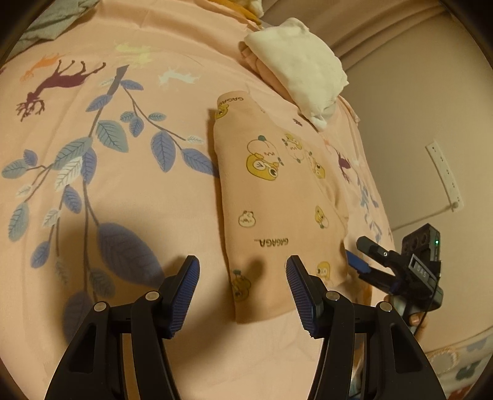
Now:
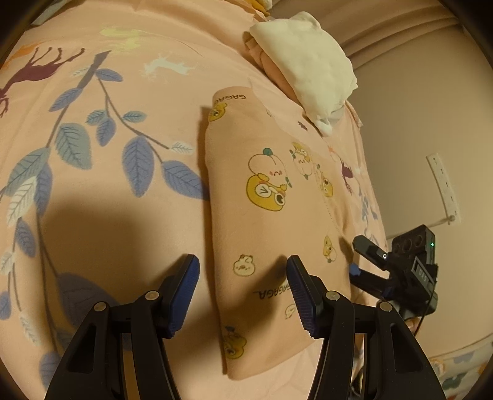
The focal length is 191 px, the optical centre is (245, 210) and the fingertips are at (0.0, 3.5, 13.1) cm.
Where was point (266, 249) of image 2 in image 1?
[263, 208]
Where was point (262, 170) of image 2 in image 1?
[258, 151]
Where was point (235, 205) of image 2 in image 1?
[238, 175]
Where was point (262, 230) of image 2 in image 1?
[260, 194]
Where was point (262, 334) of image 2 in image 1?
[265, 281]
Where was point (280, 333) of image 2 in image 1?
[281, 283]
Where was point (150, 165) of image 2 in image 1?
[173, 151]
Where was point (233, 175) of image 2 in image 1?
[236, 155]
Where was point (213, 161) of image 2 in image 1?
[221, 147]
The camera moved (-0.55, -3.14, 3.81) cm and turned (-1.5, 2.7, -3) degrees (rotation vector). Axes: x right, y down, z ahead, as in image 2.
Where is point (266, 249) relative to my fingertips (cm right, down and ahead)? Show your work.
Match in image 1: (263, 208)
Lens distortion: small
Corrected for the turn = (263, 208) rotated by (1.5, -2.7, 3) degrees = (254, 204)
Parallax in y = 204 − 249 = -45 px
Pixels from centre = 204 − 210 = -6 px
Depth = (focal length × move down − pixels from centre × move ahead) ÷ parallax = (191 × (-3.14) − (-6) × 3.81) ÷ (-45) = (-599.74 − (-22.86)) ÷ (-45) = -576.88 ÷ (-45) = 12.8 cm
Right of the camera = (x − centre x) × depth ÷ focal length = (266 − 245) × 12.8 ÷ 191 = 1.4 cm
Down from the camera = (y − centre y) × depth ÷ focal length = (249 − 210) × 12.8 ÷ 191 = 2.6 cm
From the fingertips = (right, down, depth) − fingertips = (1.4, 2.6, 12.8) − (0.0, 3.5, 13.1) = (1.4, -0.9, -0.3) cm
Between the fingers? yes
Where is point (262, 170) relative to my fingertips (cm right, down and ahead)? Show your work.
Match in image 1: (258, 151)
Lens distortion: too large to triangulate
Depth ≈ 13.5 cm
Right of the camera = (x − centre x) × depth ÷ focal length = (262 − 245) × 13.5 ÷ 191 = 1.2 cm
Down from the camera = (y − centre y) × depth ÷ focal length = (170 − 210) × 13.5 ÷ 191 = -2.8 cm
From the fingertips = (right, down, depth) − fingertips = (1.2, -2.8, 13.5) − (0.0, 3.5, 13.1) = (1.2, -6.3, 0.4) cm
Between the fingers? no
